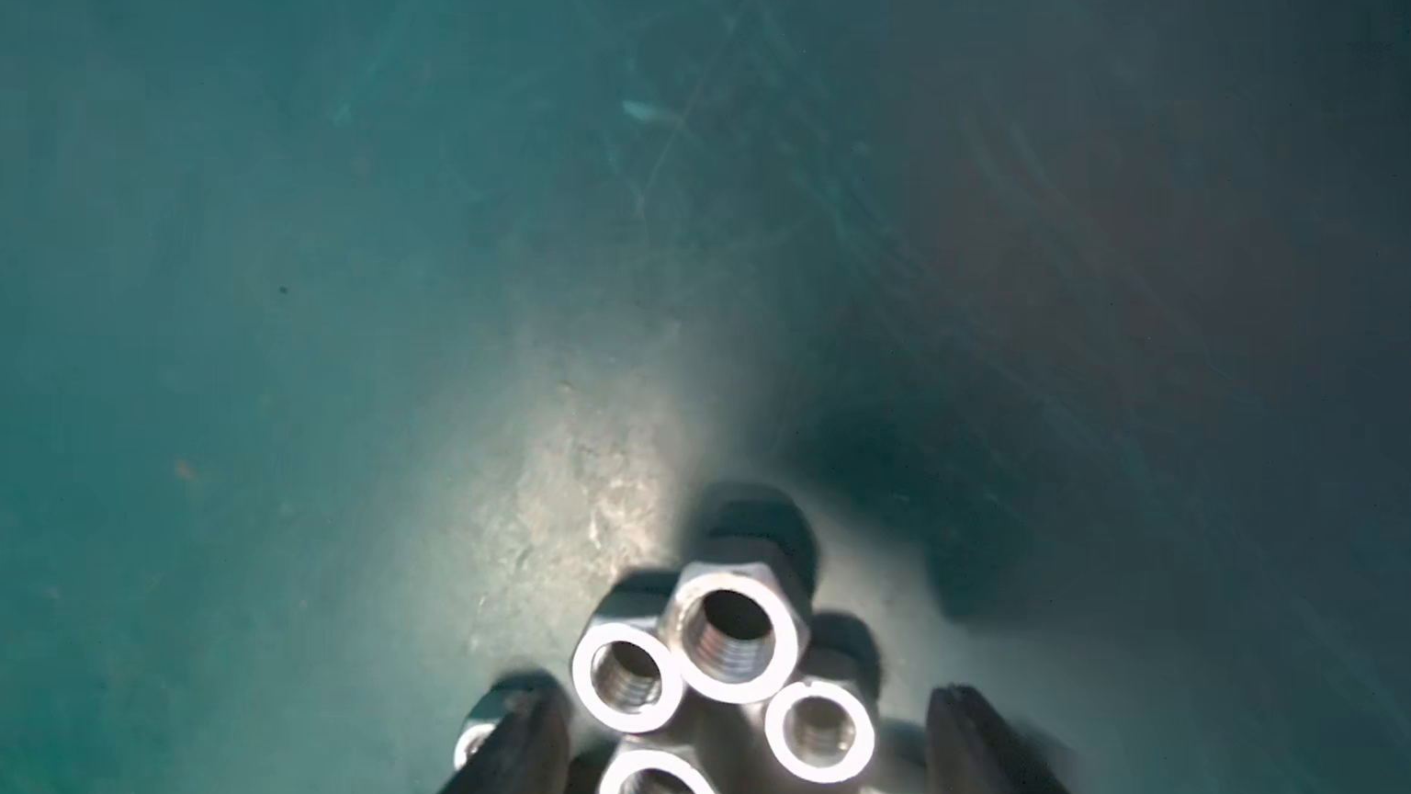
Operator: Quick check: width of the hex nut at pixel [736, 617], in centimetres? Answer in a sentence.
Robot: The real-world width of the hex nut at pixel [736, 617] is close to 2.4 centimetres.
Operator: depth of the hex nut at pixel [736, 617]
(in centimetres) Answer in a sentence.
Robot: Seen from the camera, the hex nut at pixel [736, 617] lies at a depth of 11.4 centimetres.
